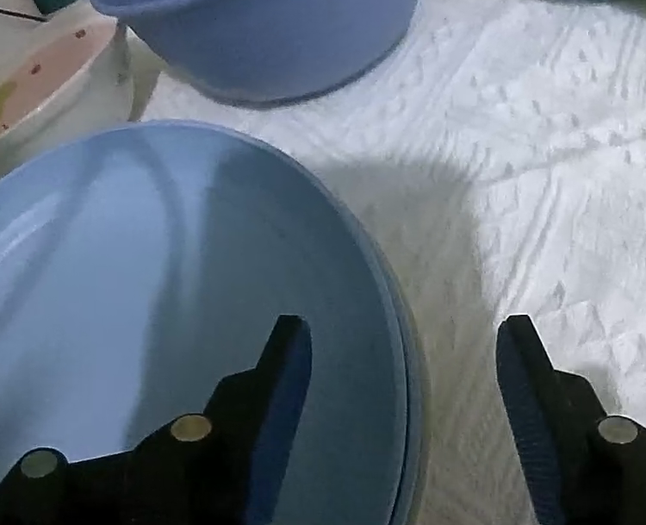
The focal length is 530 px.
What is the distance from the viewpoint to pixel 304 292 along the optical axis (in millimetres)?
153

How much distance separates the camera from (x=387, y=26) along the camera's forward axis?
197 mm

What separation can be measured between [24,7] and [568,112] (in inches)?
17.02

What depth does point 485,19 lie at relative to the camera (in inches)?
9.05

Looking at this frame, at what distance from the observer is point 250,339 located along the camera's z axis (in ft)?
0.53

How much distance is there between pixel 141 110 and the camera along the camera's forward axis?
27.9 cm

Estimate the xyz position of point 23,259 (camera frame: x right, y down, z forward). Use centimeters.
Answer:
(-12.2, 0.3, 19.1)

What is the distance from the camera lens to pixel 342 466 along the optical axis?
4.94 inches

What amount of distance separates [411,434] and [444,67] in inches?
6.62

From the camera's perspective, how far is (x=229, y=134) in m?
0.17

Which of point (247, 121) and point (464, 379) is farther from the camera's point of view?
point (247, 121)

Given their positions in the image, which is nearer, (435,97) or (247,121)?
(435,97)

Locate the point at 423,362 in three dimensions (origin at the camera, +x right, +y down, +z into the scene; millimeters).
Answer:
(28, 29, 150)

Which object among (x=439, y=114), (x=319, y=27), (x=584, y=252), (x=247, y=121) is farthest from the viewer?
(x=247, y=121)

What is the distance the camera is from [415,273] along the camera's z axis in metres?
0.17

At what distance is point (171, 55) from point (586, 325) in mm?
178

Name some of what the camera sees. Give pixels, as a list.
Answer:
- pink-lined bowl (49, 83)

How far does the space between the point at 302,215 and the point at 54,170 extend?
108 millimetres
